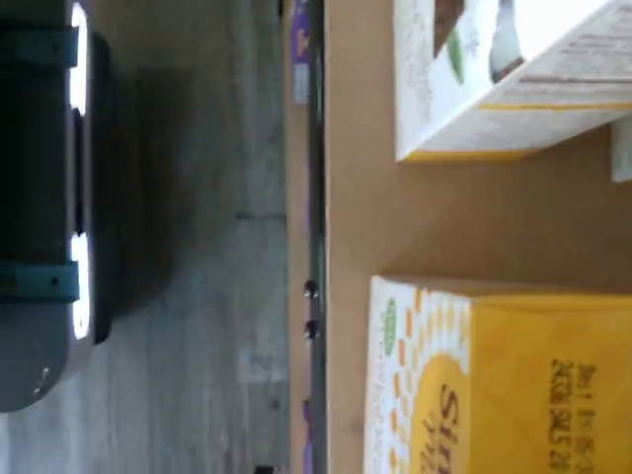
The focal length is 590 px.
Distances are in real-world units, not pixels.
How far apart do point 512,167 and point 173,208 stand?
0.780m

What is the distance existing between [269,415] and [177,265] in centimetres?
28.5

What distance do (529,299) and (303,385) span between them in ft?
2.669

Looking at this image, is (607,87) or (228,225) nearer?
(607,87)

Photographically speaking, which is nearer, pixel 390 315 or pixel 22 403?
pixel 390 315

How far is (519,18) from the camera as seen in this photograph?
123 mm

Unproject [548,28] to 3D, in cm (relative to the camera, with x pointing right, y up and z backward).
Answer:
(4.2, 4.1, -11.2)

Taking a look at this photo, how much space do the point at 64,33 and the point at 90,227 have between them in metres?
0.218

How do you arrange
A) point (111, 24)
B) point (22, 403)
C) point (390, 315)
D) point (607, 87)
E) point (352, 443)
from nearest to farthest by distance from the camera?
point (607, 87) < point (390, 315) < point (352, 443) < point (22, 403) < point (111, 24)

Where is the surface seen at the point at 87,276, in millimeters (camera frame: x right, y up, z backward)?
(-264, -31, -668)

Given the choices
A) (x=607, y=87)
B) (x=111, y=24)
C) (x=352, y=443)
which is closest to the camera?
(x=607, y=87)

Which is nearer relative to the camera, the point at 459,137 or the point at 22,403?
the point at 459,137

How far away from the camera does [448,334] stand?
12.9 cm

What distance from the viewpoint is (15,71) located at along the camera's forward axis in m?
0.613

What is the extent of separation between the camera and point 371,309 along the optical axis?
0.243 meters

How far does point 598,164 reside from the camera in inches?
10.18

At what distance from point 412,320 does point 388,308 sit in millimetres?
38

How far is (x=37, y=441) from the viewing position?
93.9cm

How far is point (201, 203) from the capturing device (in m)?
0.968

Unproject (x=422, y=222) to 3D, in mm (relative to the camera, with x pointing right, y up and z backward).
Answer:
(41, 11, -251)

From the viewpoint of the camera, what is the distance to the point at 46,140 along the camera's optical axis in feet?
2.039

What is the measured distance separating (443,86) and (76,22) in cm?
59.2

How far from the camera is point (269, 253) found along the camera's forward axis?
97.6 cm
